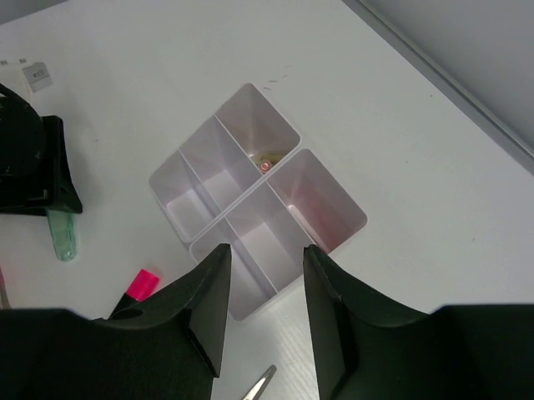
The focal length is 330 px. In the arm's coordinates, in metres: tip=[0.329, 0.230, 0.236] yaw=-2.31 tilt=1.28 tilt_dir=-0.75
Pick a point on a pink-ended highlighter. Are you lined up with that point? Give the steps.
Pink-ended highlighter: pixel (145, 282)
Going straight down, the gripper lands at: (265, 304)
Offset right in the picture ~ -0.137 m
Offset up in the picture ~ 0.033 m
Picture right, in the arm's axes = (cos(yaw), sin(yaw)) = (cos(-2.31), sin(-2.31)) = (-0.674, -0.739)
Picture up, in the arm's axes = (-sin(yaw), cos(yaw)) = (0.739, -0.674)
Move = offset right * picture right + offset up * picture up = -0.137 * (-0.674, -0.739) + 0.033 * (0.739, -0.674) = (0.117, 0.079) m
Target = tip + move = (0.329, 0.230) + (0.117, 0.079) = (0.446, 0.309) m
Distance to move = sqrt(0.117**2 + 0.079**2) = 0.141 m
Lined up (within 0.02 m)? 0.141 >= 0.02, so no
